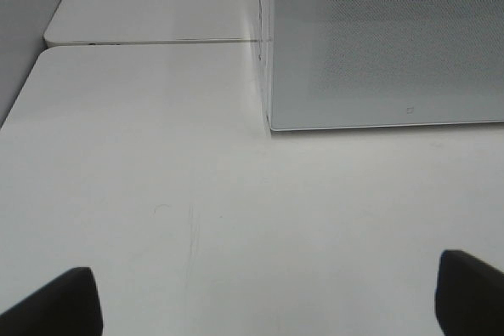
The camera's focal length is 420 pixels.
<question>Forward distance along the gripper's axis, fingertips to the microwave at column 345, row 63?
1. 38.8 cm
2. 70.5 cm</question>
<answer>1</answer>
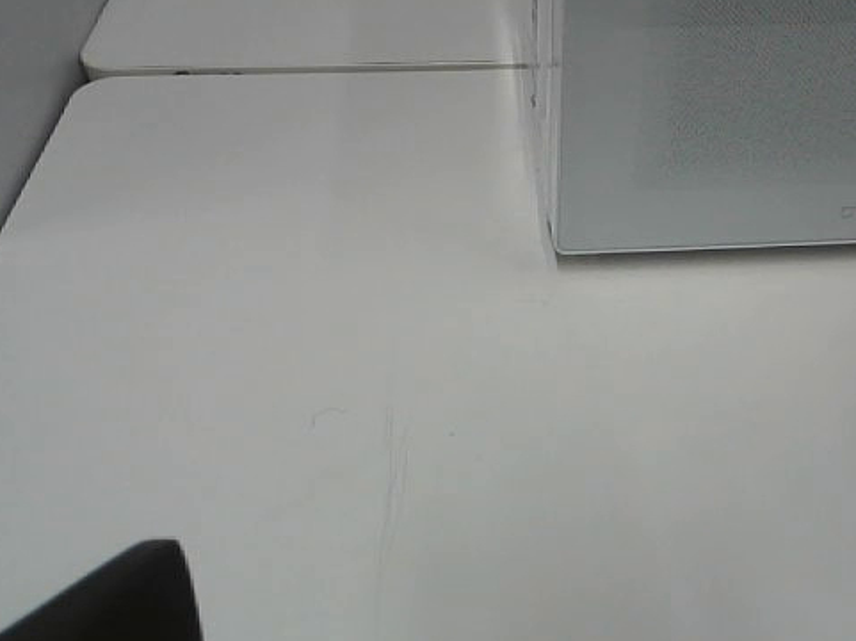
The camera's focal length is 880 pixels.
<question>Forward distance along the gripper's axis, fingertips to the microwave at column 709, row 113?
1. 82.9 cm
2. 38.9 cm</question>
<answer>2</answer>
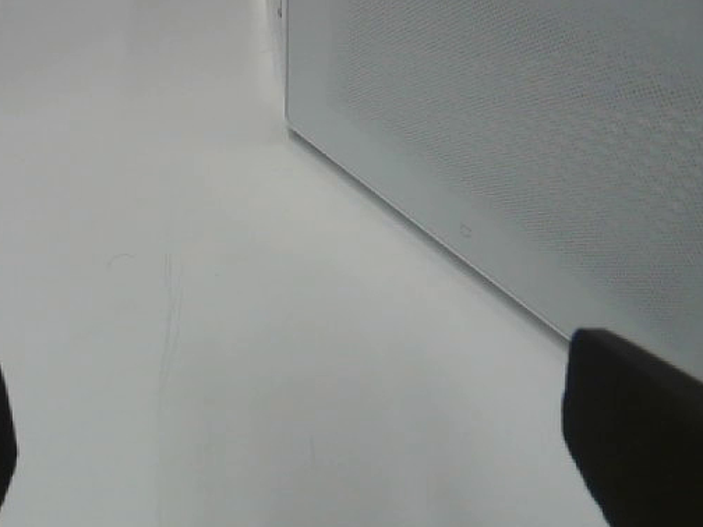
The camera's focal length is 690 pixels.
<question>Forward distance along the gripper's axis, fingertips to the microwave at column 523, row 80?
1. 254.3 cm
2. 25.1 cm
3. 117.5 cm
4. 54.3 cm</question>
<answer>2</answer>
